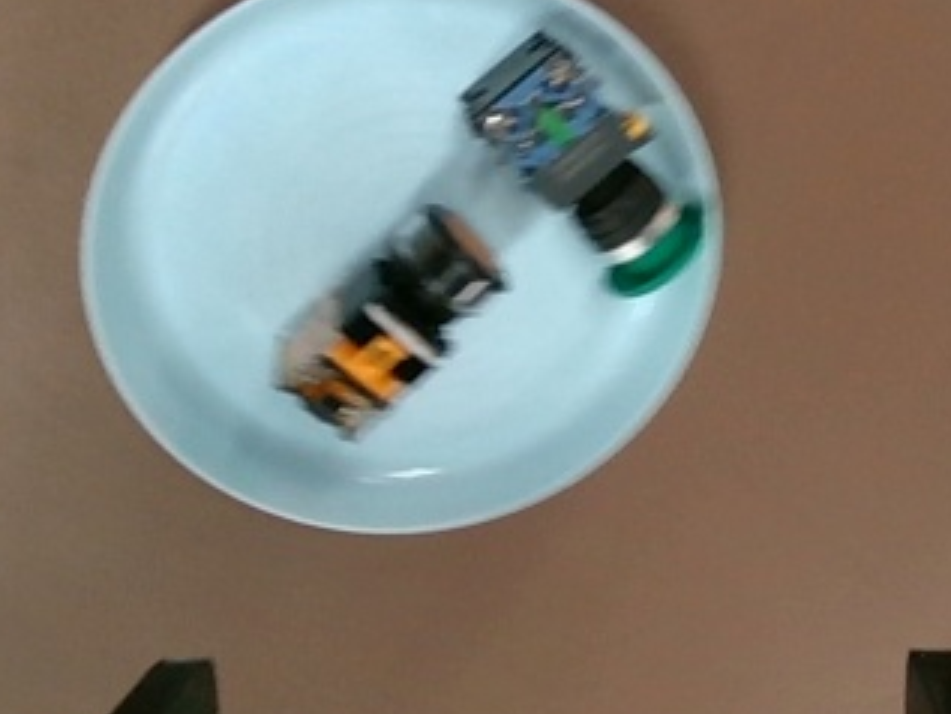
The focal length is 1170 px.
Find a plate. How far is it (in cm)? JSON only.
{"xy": [217, 163], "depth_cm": 33.7}
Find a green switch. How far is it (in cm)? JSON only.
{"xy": [586, 151], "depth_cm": 33.5}
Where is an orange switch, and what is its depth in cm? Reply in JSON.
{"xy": [385, 349], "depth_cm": 33.1}
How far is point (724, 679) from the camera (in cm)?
47.1
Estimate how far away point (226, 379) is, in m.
0.363
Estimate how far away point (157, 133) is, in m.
0.326
